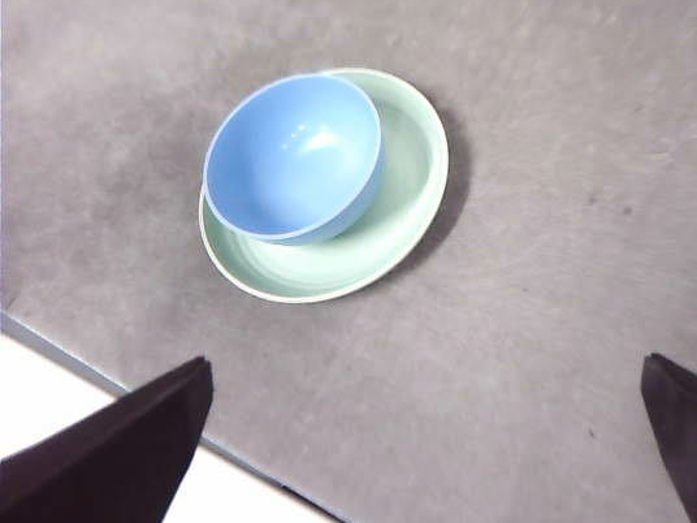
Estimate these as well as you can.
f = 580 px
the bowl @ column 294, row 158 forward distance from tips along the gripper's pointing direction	36.0 cm
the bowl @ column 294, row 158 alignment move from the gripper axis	10.7 cm left and 4.2 cm down
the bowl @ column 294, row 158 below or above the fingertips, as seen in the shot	above
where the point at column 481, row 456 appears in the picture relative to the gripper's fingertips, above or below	below
